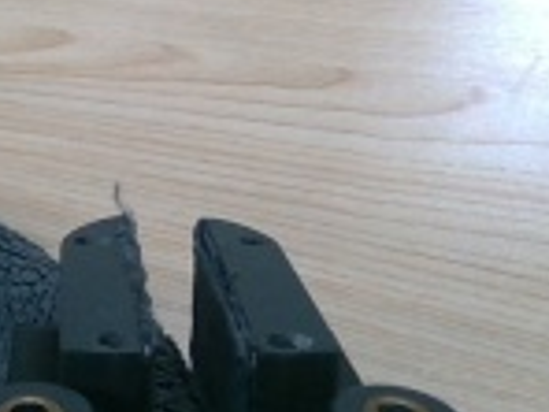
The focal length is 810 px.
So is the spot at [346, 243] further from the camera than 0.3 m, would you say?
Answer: no
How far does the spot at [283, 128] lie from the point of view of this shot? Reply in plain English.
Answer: Measured from the camera, the spot at [283, 128] is 0.217 m away.
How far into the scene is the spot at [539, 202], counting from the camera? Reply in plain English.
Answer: From the lens, the spot at [539, 202] is about 0.201 m away.
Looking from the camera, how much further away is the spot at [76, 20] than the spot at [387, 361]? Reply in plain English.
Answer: The difference in camera distance, the spot at [76, 20] minus the spot at [387, 361], is 0.075 m.
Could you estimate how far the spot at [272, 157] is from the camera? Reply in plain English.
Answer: The camera sees the spot at [272, 157] at a depth of 0.210 m.
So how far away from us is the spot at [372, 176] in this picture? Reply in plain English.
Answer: From the lens, the spot at [372, 176] is about 0.206 m away.
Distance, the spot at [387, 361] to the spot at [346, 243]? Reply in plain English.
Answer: distance from the spot at [387, 361] to the spot at [346, 243] is roughly 0.031 m
